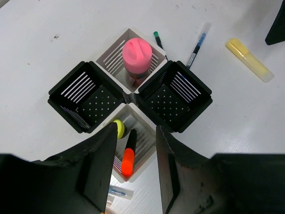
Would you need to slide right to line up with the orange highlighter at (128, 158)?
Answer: No
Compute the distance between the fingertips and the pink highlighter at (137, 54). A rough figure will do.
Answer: 0.12 m
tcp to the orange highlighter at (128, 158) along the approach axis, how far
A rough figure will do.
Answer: 0.02 m
